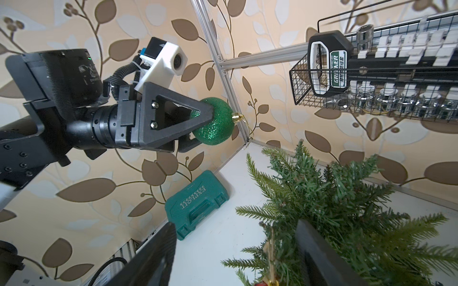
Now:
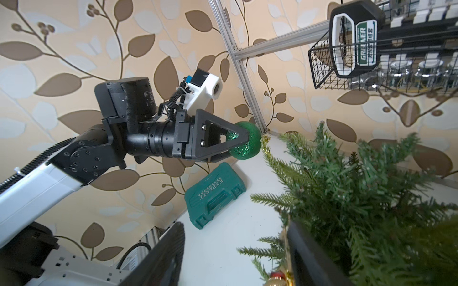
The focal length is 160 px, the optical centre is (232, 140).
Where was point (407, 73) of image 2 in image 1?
[371, 97]
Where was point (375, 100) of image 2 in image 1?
[346, 116]
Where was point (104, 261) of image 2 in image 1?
[70, 281]
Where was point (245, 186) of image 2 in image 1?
[228, 195]
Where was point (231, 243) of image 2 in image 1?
[214, 255]
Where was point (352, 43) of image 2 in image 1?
[327, 69]
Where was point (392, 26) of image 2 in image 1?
[359, 57]
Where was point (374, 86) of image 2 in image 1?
[345, 106]
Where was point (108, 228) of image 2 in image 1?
[76, 244]
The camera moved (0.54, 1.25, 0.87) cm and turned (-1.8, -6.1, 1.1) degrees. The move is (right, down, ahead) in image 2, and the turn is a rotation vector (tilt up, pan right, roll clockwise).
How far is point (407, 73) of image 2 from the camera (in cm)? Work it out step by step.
Match in image 1: (371, 97)
Lens distortion: small
Corrected for the turn = (371, 97) rotated by (1.8, 6.1, -1.1) degrees = (405, 83)
Disparity in y = 83 − 73 = 10 px
Pixels from centre = 83 − 140 = -57 px
Depth = (focal length × move down − pixels from centre × move ahead) / disparity = (160 × 1.25 − (-57) × 0.87) / 10 = (200 − (-49.59)) / 10 = 249.59 / 10 = 25.0 cm
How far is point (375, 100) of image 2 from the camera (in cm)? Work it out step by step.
Match in image 1: (346, 116)
Lens distortion: small
Corrected for the turn = (346, 116) rotated by (1.8, 6.1, -1.1) degrees = (374, 106)
Disparity in y = 106 − 100 = 6 px, too small to triangulate
Estimated depth ≈ 43.7 cm
